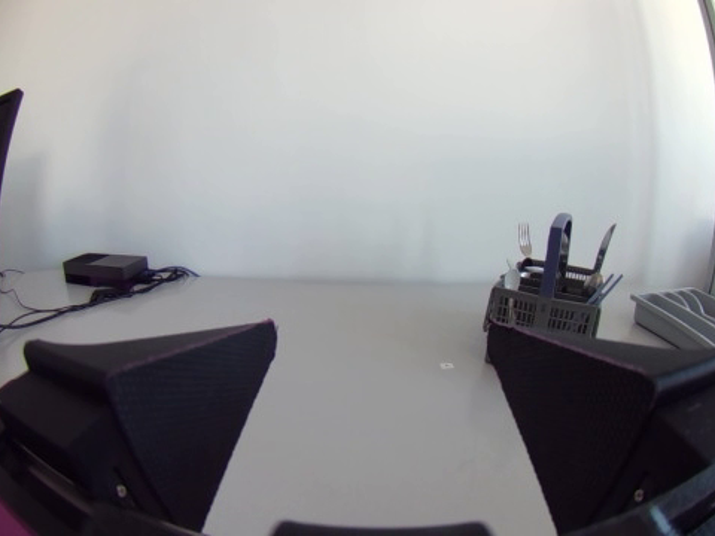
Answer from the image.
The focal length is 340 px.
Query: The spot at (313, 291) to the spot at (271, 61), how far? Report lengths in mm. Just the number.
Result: 554
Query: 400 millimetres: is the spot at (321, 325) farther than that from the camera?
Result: yes
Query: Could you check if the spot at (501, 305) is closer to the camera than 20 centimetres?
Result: no
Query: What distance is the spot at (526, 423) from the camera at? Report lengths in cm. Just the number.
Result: 7.7
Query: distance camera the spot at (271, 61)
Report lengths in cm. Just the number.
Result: 68.1
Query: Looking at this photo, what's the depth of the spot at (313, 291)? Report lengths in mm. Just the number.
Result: 744
